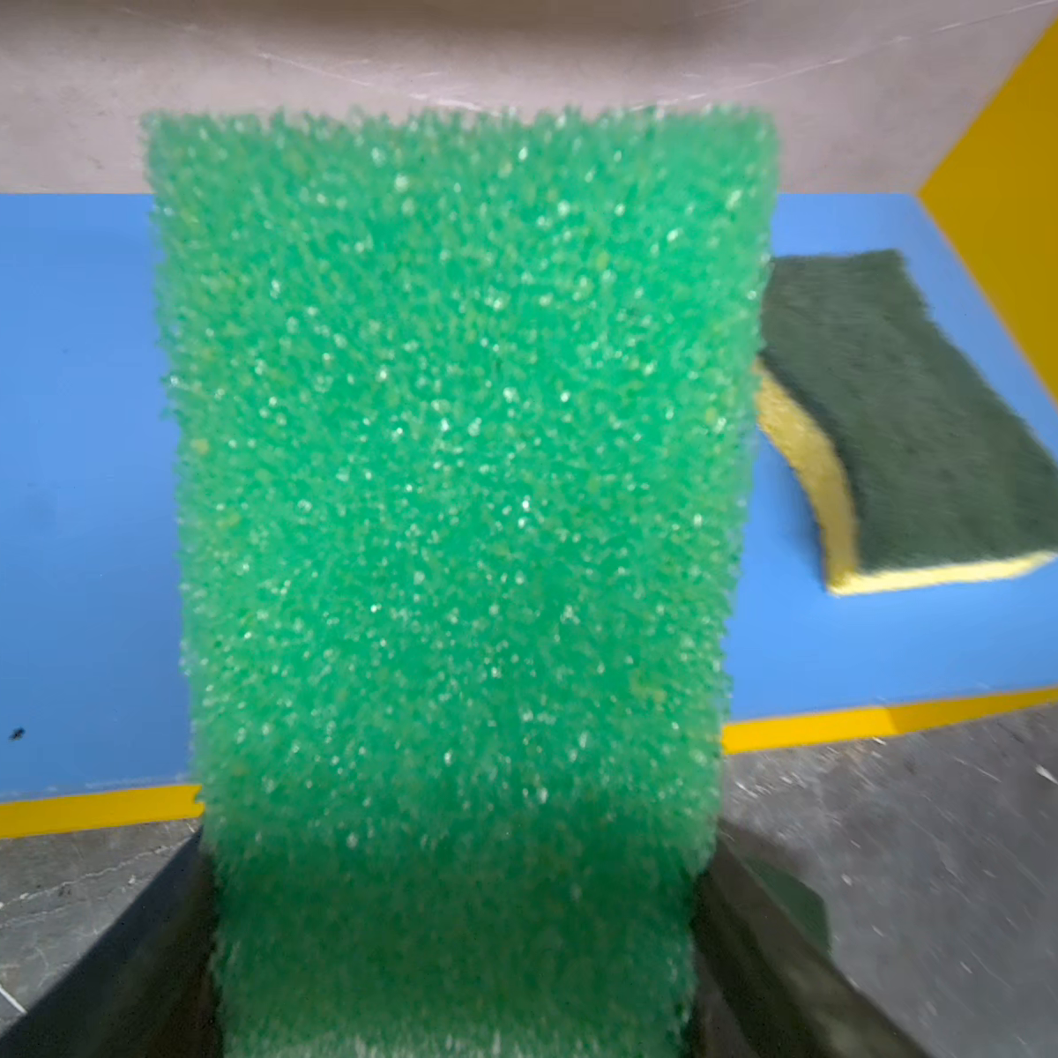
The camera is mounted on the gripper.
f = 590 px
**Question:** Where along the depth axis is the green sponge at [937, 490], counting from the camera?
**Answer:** about 17.5 centimetres

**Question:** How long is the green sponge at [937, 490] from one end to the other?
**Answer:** about 11.3 centimetres

